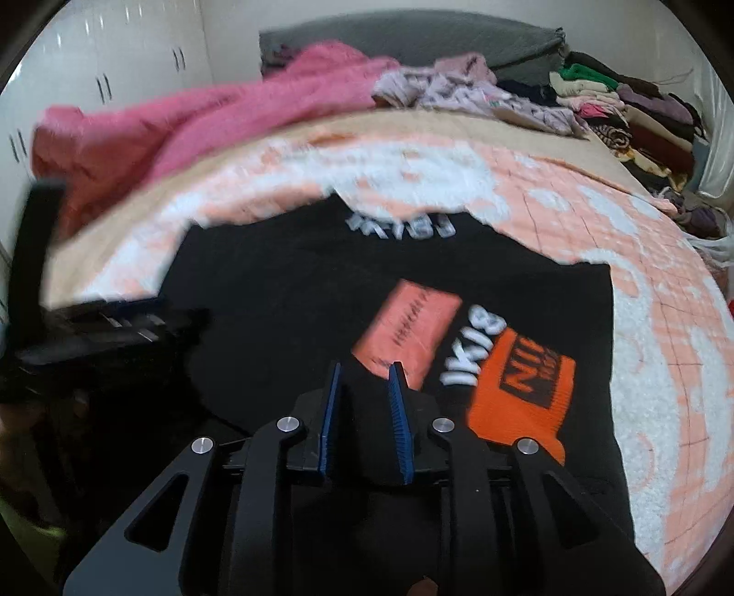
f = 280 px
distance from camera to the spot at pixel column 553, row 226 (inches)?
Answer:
Looks like 10.1 in.
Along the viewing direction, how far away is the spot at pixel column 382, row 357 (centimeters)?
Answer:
15.5 cm, roughly.
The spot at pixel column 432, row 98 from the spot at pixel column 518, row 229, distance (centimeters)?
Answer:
73.8 cm or so.
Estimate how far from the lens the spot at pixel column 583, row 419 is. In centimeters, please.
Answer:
About 11.2 cm.
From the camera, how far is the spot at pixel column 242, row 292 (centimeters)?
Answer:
The spot at pixel column 242, row 292 sits about 19.1 cm away.
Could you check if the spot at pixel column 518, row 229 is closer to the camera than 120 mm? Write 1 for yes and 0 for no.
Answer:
0
